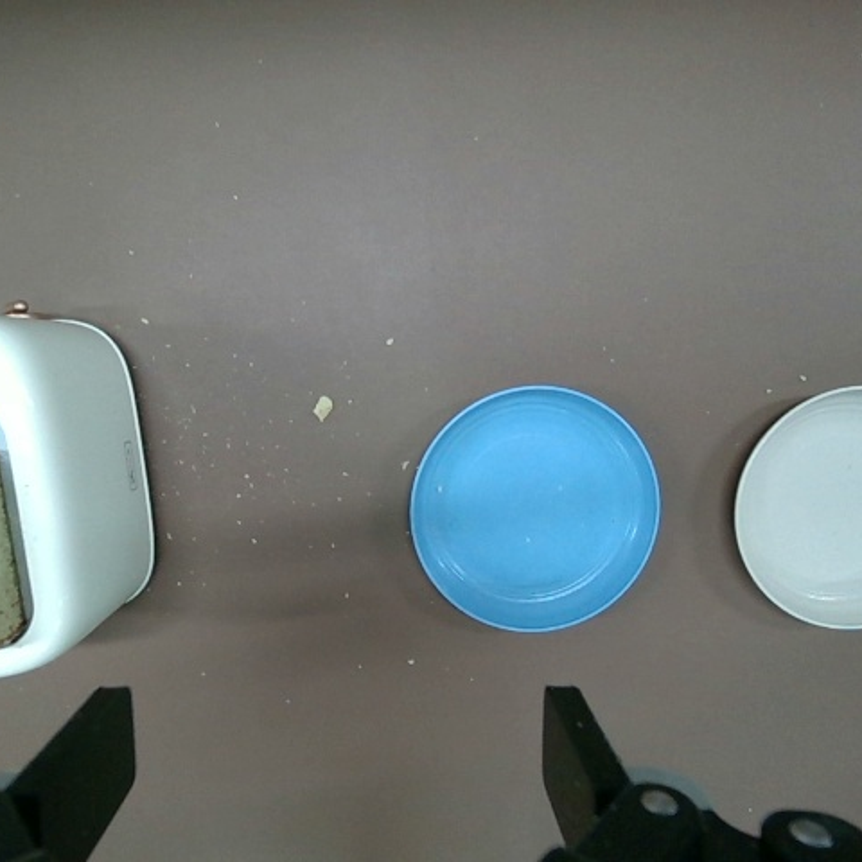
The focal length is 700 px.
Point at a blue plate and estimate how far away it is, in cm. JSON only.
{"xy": [536, 483], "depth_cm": 56.3}
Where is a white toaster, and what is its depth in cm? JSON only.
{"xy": [33, 385], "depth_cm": 40.7}
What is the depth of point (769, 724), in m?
0.589
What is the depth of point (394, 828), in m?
0.600
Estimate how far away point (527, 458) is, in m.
0.560
